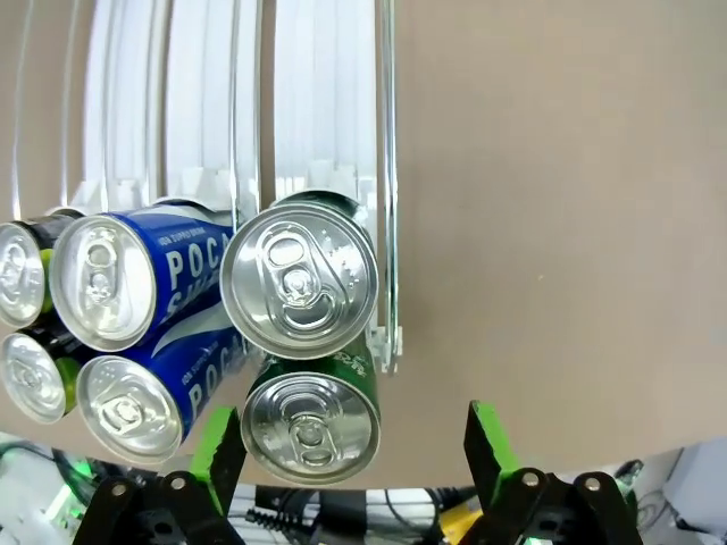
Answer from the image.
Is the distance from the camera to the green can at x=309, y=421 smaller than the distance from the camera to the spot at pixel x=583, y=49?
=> Yep.
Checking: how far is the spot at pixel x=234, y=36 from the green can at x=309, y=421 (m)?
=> About 0.241m.
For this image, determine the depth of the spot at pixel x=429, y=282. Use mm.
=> The camera is 278mm from the spot at pixel x=429, y=282.
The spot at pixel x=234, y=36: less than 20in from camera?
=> Yep.
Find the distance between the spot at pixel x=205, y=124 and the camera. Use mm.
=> Depth: 245mm.
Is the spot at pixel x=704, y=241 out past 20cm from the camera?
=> Yep.
